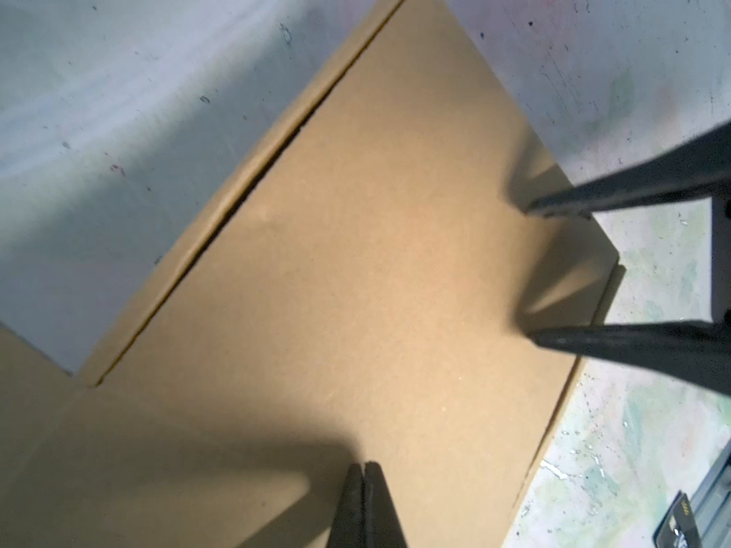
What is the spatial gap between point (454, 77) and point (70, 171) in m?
0.14

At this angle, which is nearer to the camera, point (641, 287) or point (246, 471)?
point (246, 471)

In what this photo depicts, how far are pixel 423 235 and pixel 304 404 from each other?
0.06 meters

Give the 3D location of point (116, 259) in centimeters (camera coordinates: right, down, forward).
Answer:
(-9.4, -0.5, 11.6)

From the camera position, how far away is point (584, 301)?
0.14 m

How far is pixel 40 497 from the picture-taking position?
67mm

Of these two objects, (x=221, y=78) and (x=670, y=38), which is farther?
(x=670, y=38)

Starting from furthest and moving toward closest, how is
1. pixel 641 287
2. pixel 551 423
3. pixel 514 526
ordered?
pixel 641 287 > pixel 514 526 > pixel 551 423

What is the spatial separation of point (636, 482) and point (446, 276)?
0.29 metres

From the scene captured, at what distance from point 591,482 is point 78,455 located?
0.985ft

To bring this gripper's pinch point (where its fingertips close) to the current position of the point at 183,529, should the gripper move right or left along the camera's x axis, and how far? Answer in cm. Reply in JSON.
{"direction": "left", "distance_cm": 4.6}

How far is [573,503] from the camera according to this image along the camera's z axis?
21.2 centimetres

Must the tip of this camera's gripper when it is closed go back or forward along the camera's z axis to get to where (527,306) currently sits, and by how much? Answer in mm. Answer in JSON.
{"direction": "forward", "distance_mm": 32}

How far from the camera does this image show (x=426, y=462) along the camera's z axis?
102 mm

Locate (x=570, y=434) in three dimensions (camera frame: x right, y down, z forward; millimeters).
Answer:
(146, 107, 212)

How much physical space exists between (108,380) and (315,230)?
0.06 metres

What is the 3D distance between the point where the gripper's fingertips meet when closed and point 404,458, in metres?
0.02

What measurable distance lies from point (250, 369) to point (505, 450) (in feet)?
0.33

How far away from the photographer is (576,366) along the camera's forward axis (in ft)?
0.43

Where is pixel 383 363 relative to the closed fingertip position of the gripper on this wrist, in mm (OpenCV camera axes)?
(7, -31, 8)

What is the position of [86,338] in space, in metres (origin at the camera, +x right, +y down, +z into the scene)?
(-0.103, 0.022, 0.110)

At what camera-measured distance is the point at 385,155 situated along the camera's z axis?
0.10 m

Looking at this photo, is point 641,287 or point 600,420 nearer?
point 600,420

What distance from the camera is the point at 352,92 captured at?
9.8 centimetres

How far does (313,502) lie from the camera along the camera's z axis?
8.8 centimetres

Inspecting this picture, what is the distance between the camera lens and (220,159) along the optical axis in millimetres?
132

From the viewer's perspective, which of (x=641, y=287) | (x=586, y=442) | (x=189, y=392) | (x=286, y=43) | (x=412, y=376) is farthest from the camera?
(x=641, y=287)
